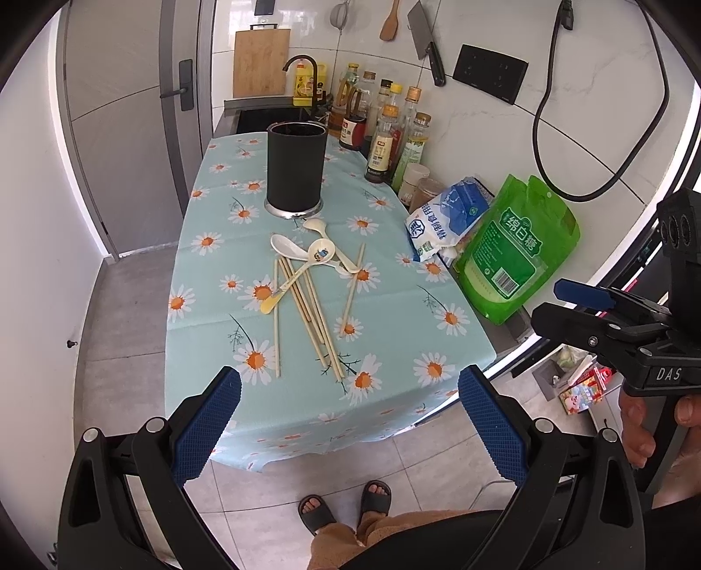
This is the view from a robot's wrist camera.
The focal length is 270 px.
Of the two, the faucet @ (315, 82) and the green bag @ (522, 250), the one nearest the camera is the green bag.
Measured from the camera, the closer of the blue-white bag @ (447, 219) and the spot at (395, 443) is the blue-white bag @ (447, 219).
The actual distance between the black cylindrical utensil holder @ (296, 169) and the daisy tablecloth @ (394, 316) is close to 29.2 centimeters.
The spot at (504, 186) appears at a camera distance of 35.3 centimeters.
Measured in 3D, the distance from the spot at (456, 153) to the faucet @ (315, 82) is 86.9 centimeters.
The estimated distance from the green bag @ (522, 250) to the blue-white bag @ (447, 219) is 15.7 centimeters.
As far as I can tell, the black cylindrical utensil holder @ (296, 169) is 42.1 centimeters from the camera.
As the crow flies, the spot at (455, 367) to the spot at (395, 443) is 91.1 centimeters.
